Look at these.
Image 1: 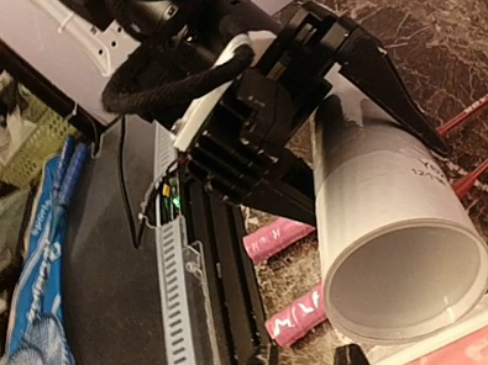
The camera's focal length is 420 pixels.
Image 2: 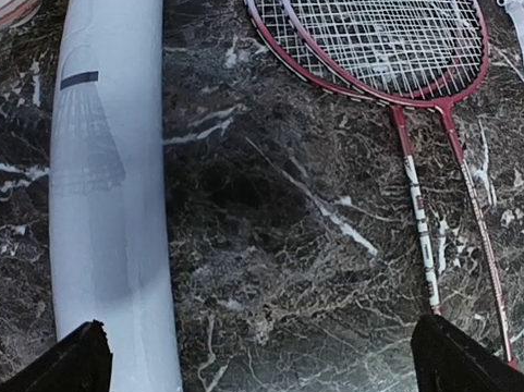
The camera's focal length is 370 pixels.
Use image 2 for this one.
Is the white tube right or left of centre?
Left
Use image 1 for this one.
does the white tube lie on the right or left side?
Right
